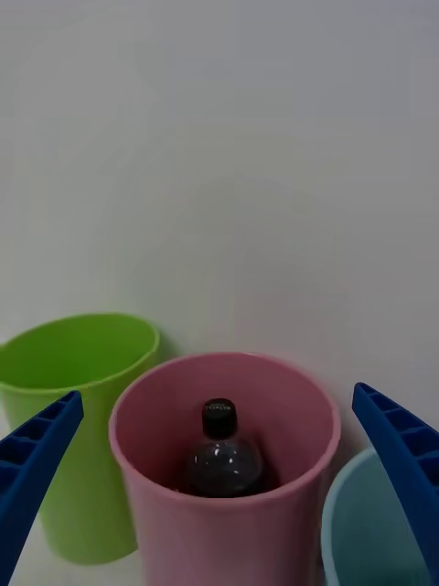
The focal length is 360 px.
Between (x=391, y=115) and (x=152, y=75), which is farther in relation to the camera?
(x=152, y=75)

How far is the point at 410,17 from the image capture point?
20.7 centimetres

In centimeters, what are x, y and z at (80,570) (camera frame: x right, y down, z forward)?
(-14.3, 28.9, 37.4)

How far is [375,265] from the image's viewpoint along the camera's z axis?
10.19 inches

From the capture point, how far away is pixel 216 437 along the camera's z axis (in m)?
0.29

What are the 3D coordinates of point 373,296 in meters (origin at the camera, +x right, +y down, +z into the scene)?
(0.117, 0.000, 0.267)

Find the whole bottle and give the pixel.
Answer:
(219, 459)

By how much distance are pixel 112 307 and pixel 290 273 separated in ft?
0.85

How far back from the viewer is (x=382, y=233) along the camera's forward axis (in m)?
0.25

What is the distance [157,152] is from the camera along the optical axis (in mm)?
344

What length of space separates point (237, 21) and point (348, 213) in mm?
165

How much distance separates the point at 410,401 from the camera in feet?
0.90

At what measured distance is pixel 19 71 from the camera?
0.42 meters

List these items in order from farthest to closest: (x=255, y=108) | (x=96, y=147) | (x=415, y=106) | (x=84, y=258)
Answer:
(x=84, y=258) > (x=96, y=147) > (x=255, y=108) > (x=415, y=106)

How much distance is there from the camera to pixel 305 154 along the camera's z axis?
0.26m

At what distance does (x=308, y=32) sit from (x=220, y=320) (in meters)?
0.24

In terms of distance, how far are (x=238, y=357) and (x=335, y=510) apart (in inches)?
6.52

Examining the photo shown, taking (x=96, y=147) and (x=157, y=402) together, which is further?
(x=96, y=147)
